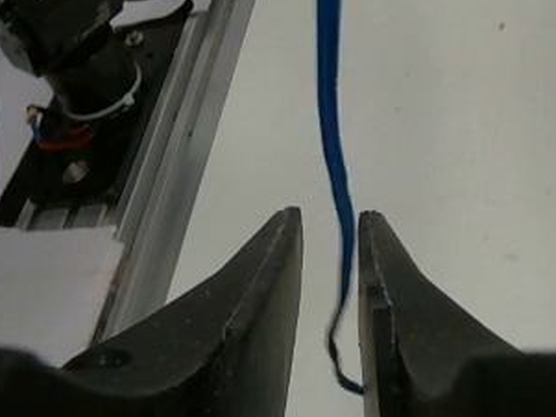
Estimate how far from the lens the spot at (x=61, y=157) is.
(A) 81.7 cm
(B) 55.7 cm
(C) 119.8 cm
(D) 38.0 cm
(B)
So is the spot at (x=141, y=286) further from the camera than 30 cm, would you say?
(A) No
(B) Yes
(B)
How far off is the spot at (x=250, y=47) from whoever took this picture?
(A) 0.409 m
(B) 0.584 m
(B)
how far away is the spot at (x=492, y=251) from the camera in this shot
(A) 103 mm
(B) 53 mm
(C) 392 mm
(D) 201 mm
(C)
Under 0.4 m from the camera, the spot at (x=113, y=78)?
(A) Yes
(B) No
(B)
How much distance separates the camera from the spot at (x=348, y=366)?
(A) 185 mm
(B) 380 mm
(B)
